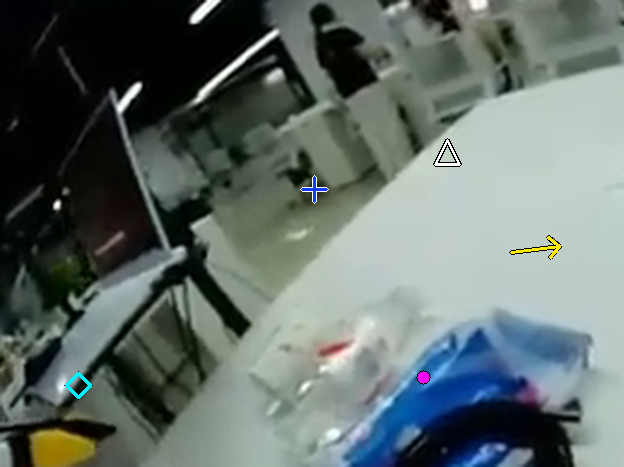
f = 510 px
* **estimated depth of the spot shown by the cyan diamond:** 54.6 centimeters
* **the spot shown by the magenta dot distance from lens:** 34.3 centimeters
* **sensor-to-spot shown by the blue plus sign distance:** 485.2 centimeters
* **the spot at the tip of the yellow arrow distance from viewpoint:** 43.5 centimeters
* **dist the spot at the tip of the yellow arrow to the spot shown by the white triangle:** 52.7 centimeters
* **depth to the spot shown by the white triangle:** 93.5 centimeters
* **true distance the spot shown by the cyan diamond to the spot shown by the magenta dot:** 42.2 centimeters
